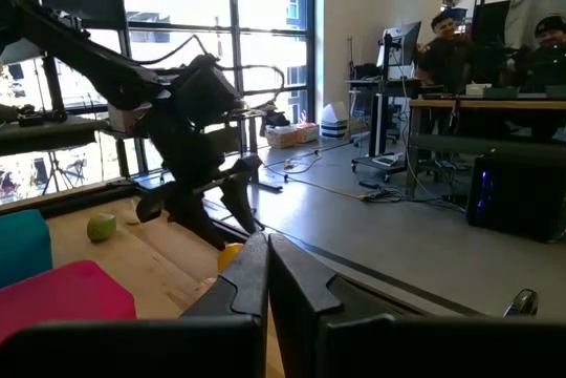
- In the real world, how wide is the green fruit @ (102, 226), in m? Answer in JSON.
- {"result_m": 0.045}
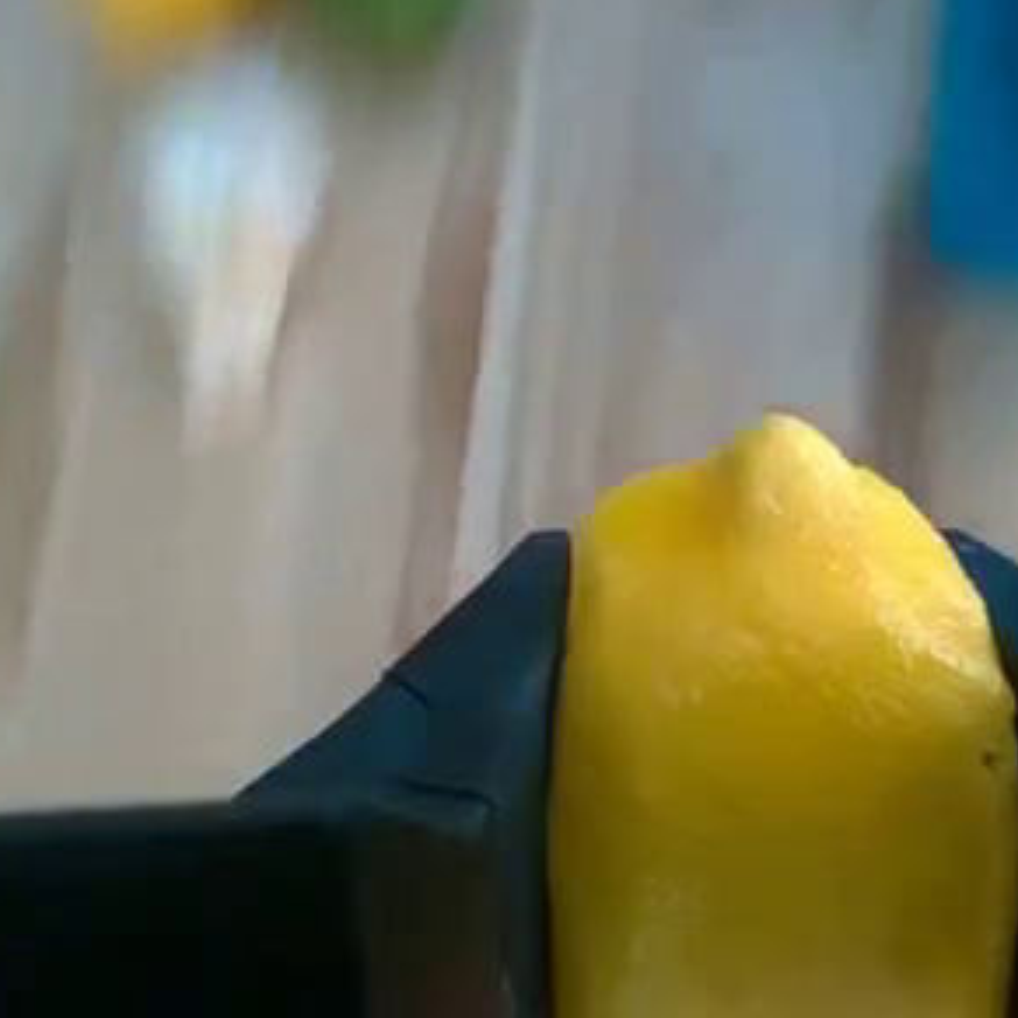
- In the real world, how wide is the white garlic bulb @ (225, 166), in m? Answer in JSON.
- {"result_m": 0.035}
